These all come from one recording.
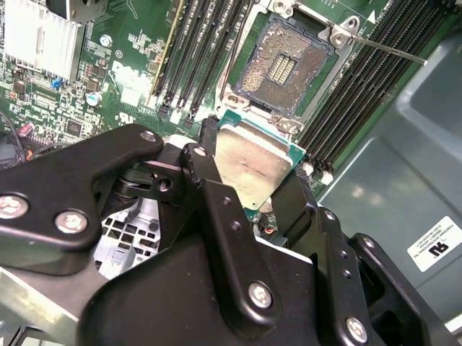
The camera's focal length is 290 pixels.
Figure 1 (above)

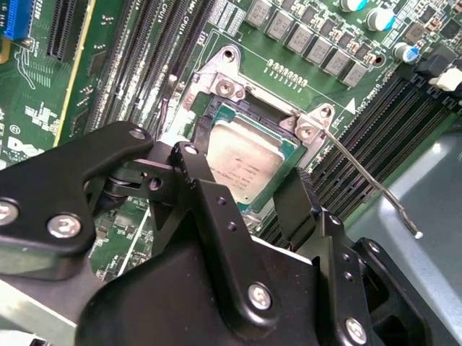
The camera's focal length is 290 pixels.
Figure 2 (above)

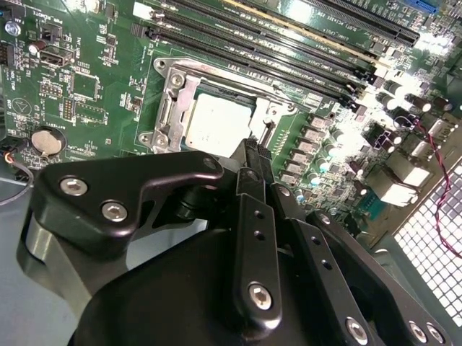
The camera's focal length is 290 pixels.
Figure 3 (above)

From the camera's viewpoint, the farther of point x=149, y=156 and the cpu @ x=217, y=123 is the cpu @ x=217, y=123.
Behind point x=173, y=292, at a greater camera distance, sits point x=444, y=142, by 14.3 centimetres.
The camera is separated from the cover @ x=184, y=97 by 19.1 centimetres.
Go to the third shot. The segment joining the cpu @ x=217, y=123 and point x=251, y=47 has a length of 5.4 centimetres.
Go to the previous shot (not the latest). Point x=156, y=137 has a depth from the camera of 15.1 centimetres.
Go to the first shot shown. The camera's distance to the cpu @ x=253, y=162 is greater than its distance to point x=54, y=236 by 9.0 centimetres.
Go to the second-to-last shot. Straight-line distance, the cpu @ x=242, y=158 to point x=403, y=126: 8.4 centimetres.
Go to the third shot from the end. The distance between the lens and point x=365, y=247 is 11.2 centimetres.
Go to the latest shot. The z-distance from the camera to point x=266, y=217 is 9.6 centimetres.
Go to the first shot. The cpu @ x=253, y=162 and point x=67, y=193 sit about 9.5 centimetres from each other.
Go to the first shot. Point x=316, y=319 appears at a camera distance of 7.4 centimetres.
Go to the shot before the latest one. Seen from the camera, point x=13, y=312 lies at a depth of 5.7 centimetres.
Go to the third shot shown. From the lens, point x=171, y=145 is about 21.0 centimetres away.
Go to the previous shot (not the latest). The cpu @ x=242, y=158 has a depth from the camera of 15.1 centimetres.
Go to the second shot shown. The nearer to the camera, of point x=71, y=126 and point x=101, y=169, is point x=101, y=169.
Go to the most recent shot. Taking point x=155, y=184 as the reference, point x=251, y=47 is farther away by 9.1 centimetres.
